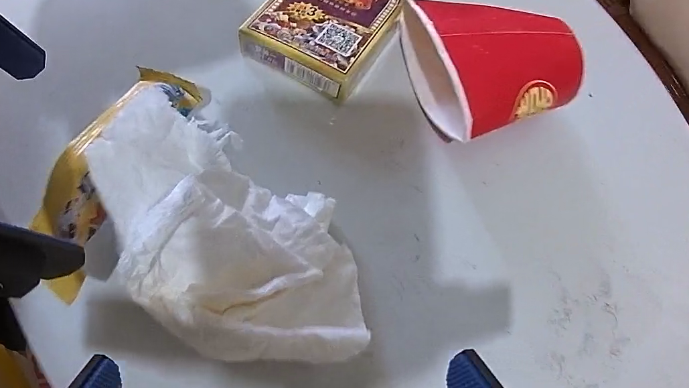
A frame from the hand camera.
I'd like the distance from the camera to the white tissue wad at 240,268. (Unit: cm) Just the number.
14
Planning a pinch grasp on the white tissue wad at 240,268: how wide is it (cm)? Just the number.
6
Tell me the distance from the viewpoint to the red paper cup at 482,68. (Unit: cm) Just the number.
15
